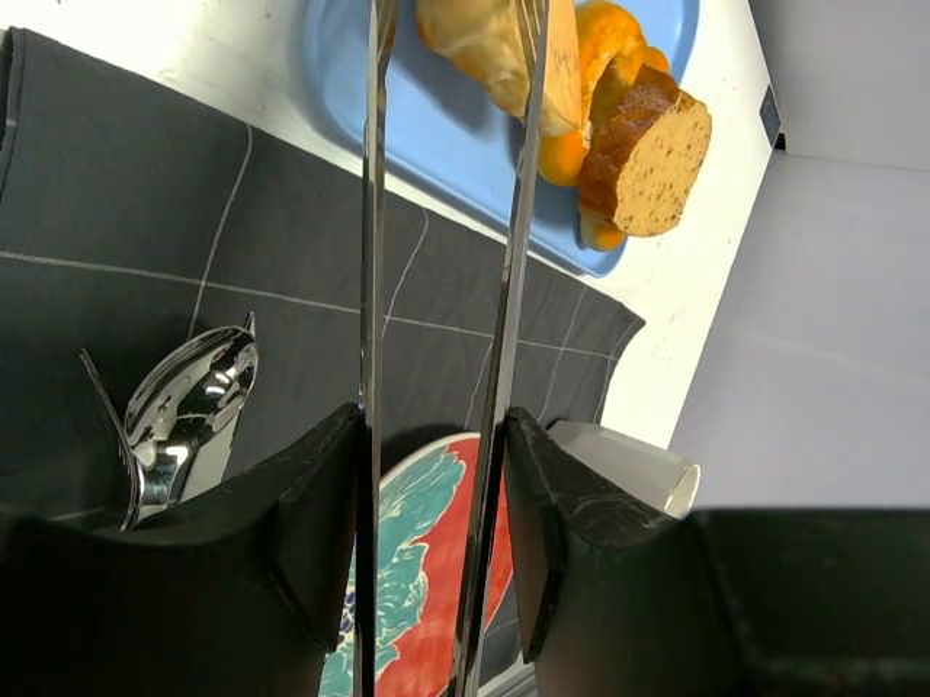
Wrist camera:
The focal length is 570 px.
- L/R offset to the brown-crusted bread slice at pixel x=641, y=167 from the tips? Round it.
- 11 cm to the right
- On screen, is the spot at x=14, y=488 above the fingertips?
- No
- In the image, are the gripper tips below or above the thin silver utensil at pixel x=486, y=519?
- Above
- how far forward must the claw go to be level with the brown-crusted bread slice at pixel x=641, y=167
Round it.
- Roughly 20 cm
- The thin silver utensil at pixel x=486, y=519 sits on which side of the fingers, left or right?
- Right
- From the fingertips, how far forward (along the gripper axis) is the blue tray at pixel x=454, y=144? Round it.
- Roughly 18 cm
